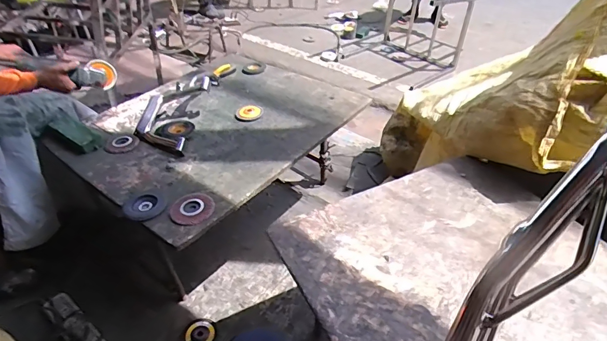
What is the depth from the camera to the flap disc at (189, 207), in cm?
86.3
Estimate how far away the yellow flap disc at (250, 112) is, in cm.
117.6
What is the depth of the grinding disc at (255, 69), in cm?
142.0
